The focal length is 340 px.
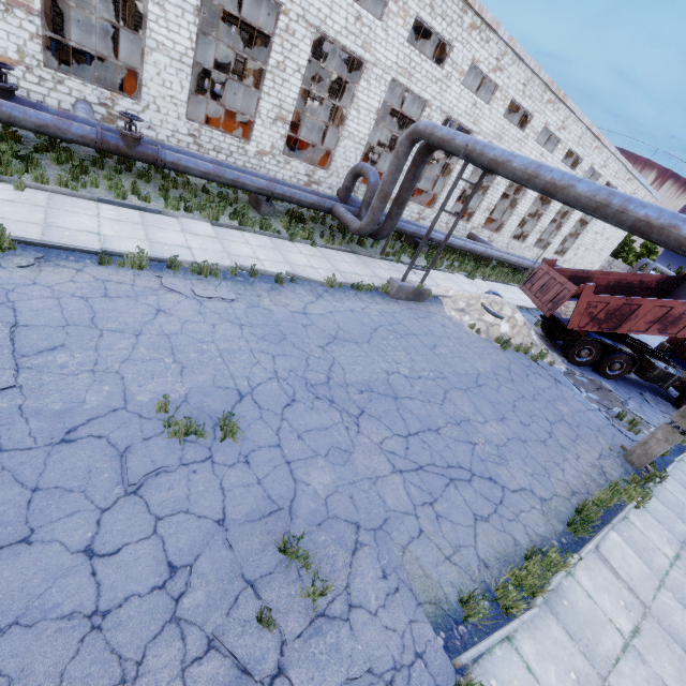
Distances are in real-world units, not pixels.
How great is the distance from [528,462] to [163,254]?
991 centimetres

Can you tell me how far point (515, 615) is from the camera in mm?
4629

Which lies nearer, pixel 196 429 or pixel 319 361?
pixel 196 429

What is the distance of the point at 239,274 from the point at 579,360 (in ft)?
45.0

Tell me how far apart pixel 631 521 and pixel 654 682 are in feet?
11.4

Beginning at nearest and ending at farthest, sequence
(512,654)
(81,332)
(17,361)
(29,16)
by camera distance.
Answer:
(512,654) < (17,361) < (81,332) < (29,16)

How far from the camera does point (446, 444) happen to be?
6.97 metres

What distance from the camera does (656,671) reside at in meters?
4.79

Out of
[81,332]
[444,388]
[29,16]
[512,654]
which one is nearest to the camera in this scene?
[512,654]

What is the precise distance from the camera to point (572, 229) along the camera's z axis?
37531mm

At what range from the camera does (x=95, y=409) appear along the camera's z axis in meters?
4.62

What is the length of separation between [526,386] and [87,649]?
1131cm

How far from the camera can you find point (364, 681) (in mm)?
3459

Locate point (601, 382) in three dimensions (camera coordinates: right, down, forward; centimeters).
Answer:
(1059, 160, 1403)

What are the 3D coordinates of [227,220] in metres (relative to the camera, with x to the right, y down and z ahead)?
(-4.08, -4.35, 12.15)

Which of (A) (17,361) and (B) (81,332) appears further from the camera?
(B) (81,332)

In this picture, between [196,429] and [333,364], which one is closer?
[196,429]

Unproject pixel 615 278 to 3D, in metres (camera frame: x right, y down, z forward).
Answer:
(12.03, -2.86, 15.12)

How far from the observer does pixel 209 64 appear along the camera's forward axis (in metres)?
18.4

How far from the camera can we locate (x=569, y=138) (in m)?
26.3

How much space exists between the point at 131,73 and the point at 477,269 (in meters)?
20.3

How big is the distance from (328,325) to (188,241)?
4.68 metres

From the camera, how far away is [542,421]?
9.37 metres
